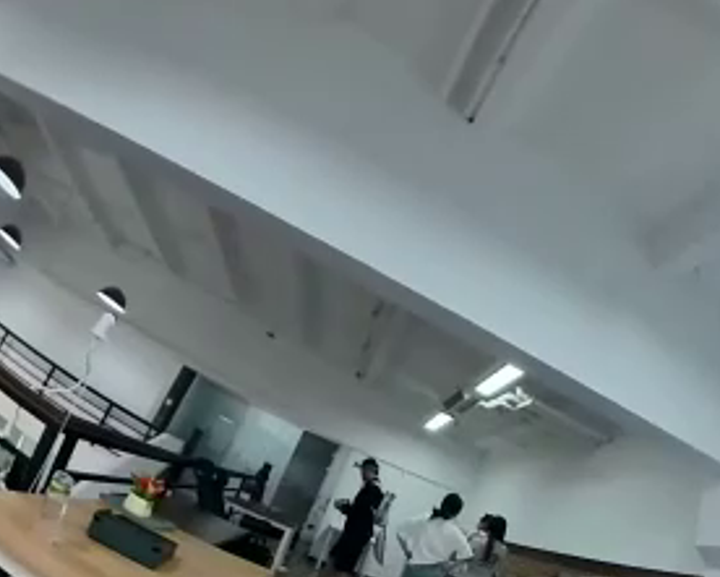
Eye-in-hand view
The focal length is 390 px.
What distance is the surface at (692, 293) from the camera at? 2.09 m.
Judge whether the surface at (306, 546) lies more than 3 m away from the camera. Yes.
The surface at (251, 565) is how far from the surface at (718, 309)? 3.37 m.
How far is the surface at (251, 565) from where the picture was taken? 1.70 m.
